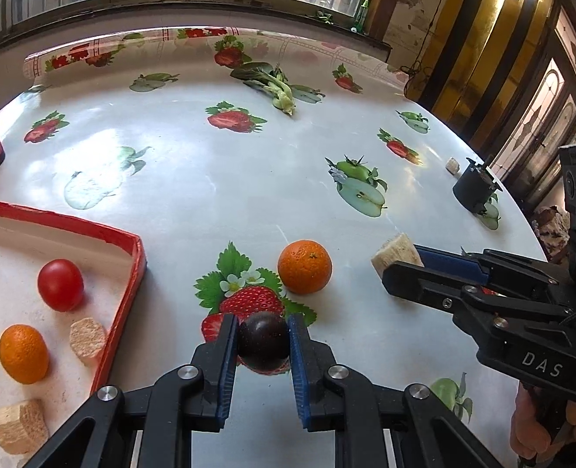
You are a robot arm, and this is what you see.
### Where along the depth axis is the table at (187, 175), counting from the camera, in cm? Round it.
23 cm

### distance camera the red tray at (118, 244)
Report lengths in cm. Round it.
15 cm

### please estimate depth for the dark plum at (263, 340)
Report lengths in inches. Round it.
4 in

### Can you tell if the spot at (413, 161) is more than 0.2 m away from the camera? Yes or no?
yes

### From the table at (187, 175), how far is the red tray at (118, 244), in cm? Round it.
10 cm

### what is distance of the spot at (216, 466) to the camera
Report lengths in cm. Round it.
10 cm

